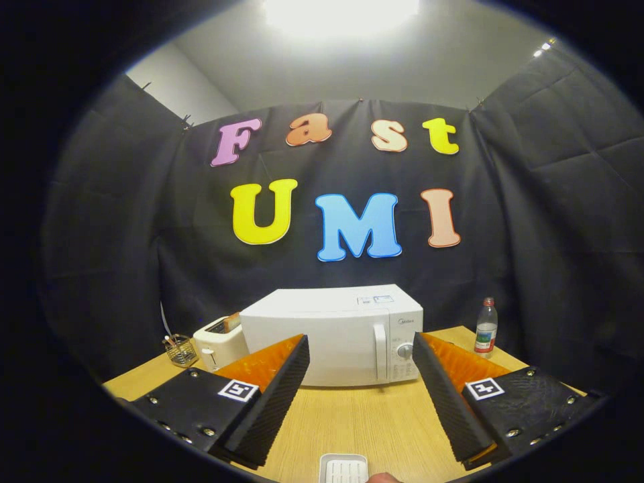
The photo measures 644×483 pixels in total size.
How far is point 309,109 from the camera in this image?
3.283 feet

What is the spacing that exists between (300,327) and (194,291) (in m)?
0.753

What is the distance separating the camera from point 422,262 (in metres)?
0.832

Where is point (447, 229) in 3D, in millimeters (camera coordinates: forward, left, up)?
(829, -532, 63)

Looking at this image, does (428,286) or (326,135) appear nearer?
(428,286)

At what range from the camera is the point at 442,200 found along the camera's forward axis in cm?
84.3

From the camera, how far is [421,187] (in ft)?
2.841

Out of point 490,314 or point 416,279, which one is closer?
point 490,314

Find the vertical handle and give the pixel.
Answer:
(380, 350)

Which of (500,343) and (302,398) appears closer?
(302,398)

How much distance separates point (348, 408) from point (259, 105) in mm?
1672

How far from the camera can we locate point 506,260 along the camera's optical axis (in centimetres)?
69.6

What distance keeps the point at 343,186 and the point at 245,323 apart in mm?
717

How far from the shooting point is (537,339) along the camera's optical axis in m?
0.443

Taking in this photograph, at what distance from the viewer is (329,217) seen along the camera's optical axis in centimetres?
89.9

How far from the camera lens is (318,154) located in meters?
0.947

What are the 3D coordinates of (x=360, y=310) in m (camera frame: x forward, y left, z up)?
(0.413, -0.073, -0.159)

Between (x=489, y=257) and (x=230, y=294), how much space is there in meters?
1.163

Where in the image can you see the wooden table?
[358,419]
